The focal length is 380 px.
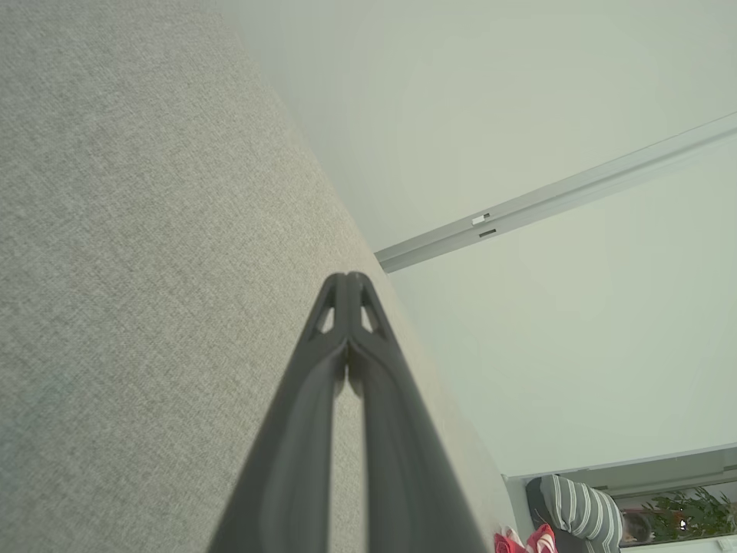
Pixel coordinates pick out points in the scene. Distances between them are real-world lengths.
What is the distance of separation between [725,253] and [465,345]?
51.7 centimetres

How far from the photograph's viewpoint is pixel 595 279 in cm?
77.4

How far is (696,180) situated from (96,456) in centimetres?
84.2

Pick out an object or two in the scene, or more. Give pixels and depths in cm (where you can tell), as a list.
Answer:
- green plant (680, 521)
- person (576, 510): 238.8 cm

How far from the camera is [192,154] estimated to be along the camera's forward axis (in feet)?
0.68

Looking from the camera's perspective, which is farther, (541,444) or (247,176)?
(541,444)

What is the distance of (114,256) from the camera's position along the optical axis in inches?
5.81

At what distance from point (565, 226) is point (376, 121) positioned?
1.294ft

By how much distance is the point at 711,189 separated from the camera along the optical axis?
0.64m

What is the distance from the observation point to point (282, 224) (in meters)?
0.27

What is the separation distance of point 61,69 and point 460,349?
0.92 meters

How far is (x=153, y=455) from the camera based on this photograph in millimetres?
139

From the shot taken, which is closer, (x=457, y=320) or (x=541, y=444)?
(x=457, y=320)

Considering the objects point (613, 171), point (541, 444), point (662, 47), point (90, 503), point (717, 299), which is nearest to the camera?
point (90, 503)

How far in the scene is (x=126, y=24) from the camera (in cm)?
19.5

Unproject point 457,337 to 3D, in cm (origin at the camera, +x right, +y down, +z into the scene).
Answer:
(21.4, 14.6, 92.0)

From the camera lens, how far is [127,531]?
12.4cm

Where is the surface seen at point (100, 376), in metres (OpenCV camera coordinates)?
(-0.099, 0.037, 0.130)
